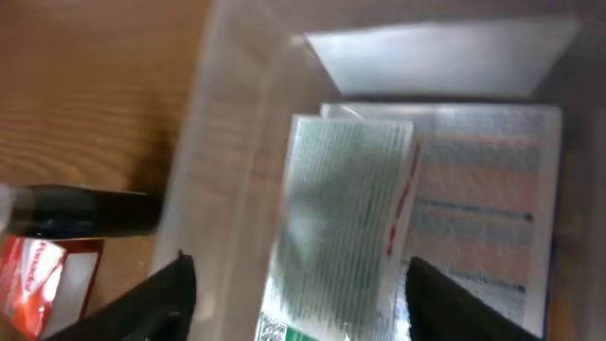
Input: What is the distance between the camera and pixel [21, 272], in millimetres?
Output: 243
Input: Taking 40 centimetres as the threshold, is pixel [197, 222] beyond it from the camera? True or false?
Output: false
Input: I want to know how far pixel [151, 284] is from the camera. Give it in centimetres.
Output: 8.0
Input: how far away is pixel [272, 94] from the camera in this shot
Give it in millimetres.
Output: 216
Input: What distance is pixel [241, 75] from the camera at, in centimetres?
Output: 23.0
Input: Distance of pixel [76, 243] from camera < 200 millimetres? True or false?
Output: false
